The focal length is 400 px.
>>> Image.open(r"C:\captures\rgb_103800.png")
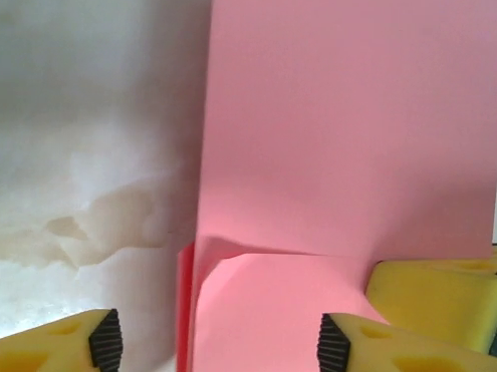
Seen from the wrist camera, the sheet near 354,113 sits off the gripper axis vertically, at 36 mm up.
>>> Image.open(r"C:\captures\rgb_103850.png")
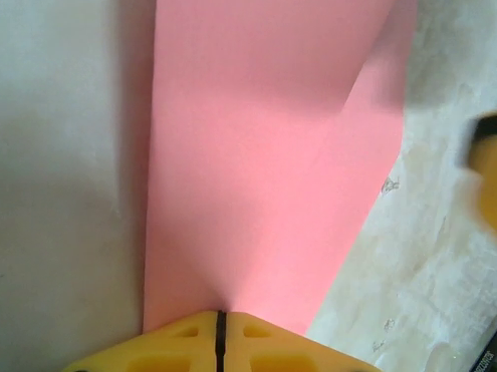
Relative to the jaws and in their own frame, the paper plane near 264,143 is 10 mm right, 41 mm up and 16 mm forward.
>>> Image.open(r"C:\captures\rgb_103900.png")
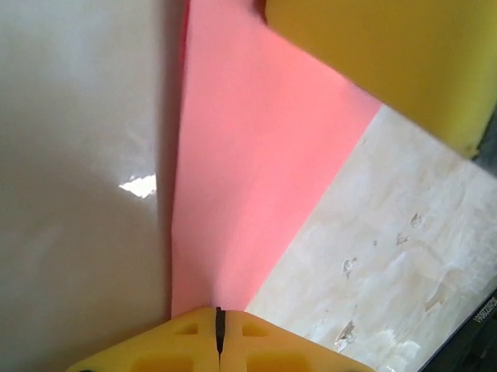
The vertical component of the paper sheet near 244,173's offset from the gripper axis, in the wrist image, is 38 mm up.
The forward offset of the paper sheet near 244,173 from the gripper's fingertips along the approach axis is 8 mm.
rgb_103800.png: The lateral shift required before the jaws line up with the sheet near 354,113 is 45 mm right.
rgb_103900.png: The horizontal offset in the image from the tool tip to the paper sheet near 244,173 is 5 mm right.
